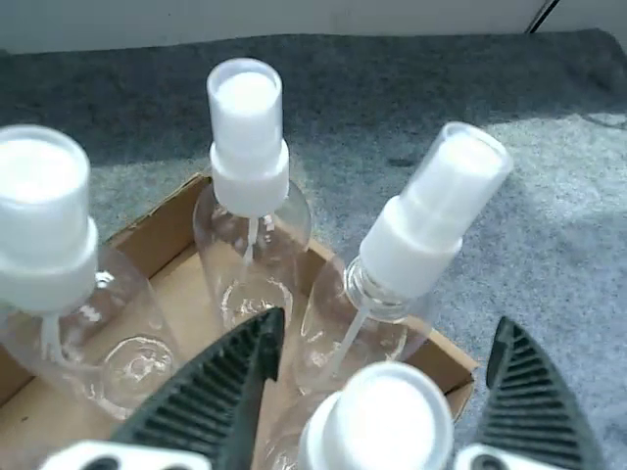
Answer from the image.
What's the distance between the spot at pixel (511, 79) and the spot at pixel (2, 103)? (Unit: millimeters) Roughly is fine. About 365 millimeters
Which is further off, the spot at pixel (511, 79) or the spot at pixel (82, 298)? The spot at pixel (511, 79)
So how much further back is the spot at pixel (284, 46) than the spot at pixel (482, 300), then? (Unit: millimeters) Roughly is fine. About 92 millimeters
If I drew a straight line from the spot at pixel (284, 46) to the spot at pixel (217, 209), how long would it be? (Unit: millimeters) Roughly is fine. About 242 millimeters
